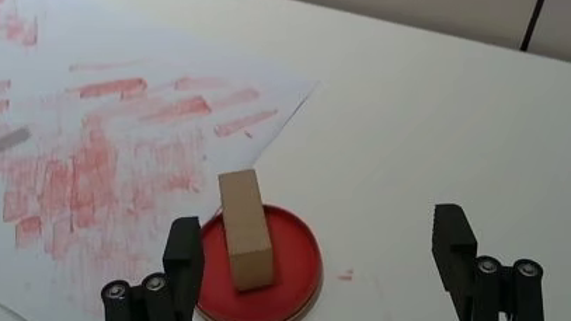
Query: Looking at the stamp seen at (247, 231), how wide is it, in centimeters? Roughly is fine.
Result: 2 centimeters
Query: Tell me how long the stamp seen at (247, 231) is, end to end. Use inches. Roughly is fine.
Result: I'd say 2 inches.
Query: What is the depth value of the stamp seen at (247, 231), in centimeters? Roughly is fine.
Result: About 24 centimeters from the camera.
